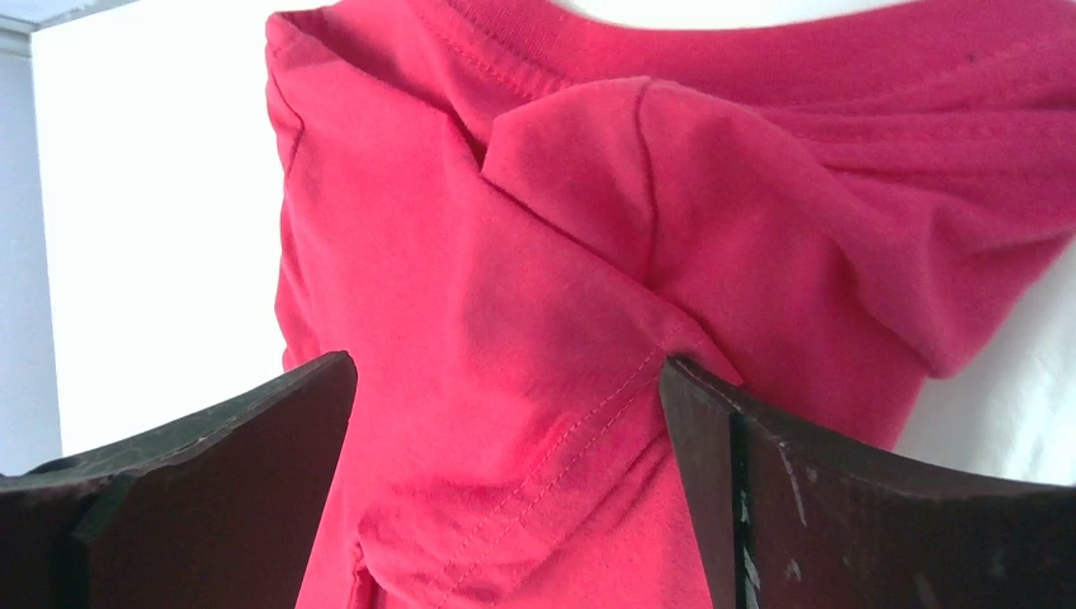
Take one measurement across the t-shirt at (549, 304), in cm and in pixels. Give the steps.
Real size ≈ 24.1 cm
Opposite edges: (277, 304), (1013, 304)
Apparent size = 1013 - 277 = 736 px
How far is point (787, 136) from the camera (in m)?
0.121
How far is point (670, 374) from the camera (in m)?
0.141
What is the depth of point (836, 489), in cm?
6.8
